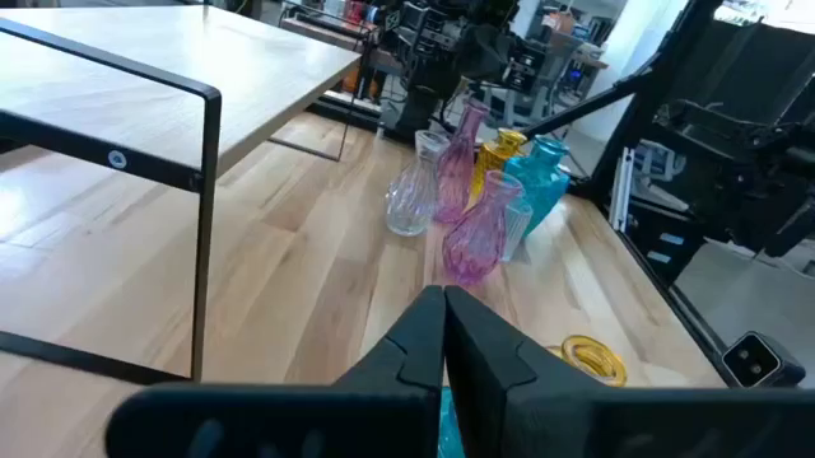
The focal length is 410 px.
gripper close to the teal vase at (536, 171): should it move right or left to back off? left
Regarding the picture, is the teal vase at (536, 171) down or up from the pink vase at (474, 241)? up
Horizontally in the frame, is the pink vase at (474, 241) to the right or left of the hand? right
